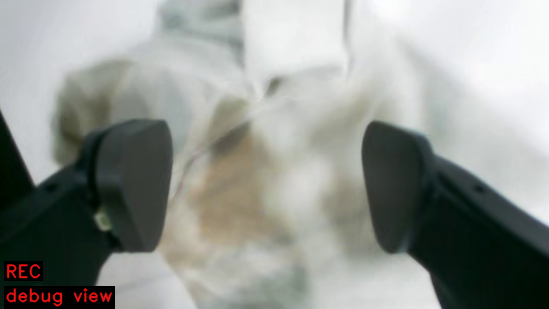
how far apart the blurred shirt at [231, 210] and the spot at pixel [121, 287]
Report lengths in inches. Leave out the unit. 4.2
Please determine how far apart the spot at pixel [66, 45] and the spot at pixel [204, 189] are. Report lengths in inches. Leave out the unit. 7.4
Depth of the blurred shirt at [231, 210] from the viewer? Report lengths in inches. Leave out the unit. 8.3
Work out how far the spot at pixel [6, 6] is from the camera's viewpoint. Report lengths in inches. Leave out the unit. 11.6
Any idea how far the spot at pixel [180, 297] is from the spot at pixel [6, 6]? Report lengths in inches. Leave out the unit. 12.7
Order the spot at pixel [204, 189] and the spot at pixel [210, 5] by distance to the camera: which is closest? spot at pixel [204, 189]
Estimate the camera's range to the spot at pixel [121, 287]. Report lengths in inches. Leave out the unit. 8.9
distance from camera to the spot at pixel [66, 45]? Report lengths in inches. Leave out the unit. 10.6
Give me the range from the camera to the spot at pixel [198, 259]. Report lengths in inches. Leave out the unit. 8.4
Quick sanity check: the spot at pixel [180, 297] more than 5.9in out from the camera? yes
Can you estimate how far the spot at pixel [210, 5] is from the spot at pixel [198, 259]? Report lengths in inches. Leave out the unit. 7.6
